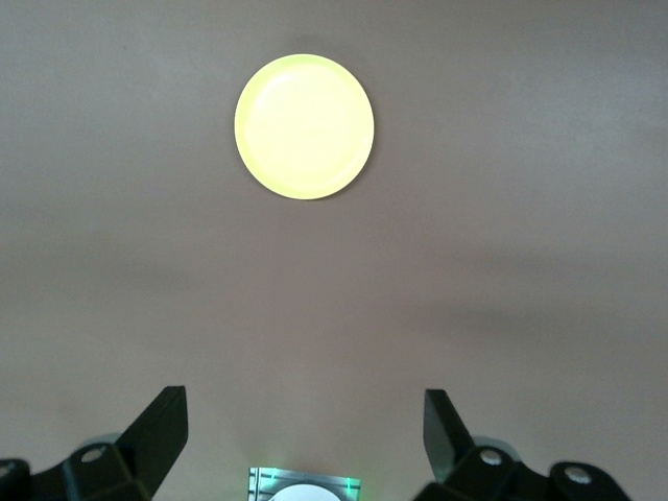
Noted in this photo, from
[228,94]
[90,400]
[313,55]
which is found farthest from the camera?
[90,400]

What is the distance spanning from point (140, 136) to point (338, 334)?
1.340ft

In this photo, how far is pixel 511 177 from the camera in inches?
21.90

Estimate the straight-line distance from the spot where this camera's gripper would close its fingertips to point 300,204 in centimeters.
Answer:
43.7

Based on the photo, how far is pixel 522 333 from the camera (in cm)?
61.4

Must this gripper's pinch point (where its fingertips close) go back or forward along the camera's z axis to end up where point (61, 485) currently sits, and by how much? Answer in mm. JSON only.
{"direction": "back", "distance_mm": 66}

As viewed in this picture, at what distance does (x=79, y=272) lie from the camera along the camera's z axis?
0.622 metres

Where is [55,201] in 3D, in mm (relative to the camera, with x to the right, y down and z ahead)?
(-418, -75, 595)

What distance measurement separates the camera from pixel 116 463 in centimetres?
10.5

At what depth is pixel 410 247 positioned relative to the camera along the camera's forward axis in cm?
58.8

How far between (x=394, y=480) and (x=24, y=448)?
25.82 inches

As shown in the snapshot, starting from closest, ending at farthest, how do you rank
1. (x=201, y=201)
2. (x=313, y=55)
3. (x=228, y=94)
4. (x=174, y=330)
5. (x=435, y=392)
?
(x=435, y=392) → (x=313, y=55) → (x=228, y=94) → (x=201, y=201) → (x=174, y=330)

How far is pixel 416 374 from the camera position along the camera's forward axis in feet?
2.097

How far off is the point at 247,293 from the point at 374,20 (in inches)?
16.47

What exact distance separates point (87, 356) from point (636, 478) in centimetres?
93.3

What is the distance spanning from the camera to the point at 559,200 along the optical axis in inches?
22.09

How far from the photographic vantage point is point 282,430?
0.678m

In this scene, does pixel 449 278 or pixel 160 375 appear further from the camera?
pixel 160 375

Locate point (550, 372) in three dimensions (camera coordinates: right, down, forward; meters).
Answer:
(0.335, 0.188, 0.627)

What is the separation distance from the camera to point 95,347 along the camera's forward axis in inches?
25.78

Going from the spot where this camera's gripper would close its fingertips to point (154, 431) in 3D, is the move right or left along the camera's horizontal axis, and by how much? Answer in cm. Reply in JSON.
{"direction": "left", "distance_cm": 4.5}

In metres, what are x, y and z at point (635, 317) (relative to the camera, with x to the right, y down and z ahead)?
(0.447, 0.098, 0.599)

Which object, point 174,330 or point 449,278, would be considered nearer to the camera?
point 449,278

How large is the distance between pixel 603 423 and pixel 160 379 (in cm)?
72.6

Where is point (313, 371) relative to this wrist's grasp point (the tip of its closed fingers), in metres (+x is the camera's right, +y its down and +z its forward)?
(-0.026, 0.131, 0.483)

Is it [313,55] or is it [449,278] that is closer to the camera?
[313,55]

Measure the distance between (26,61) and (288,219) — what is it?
0.415 meters
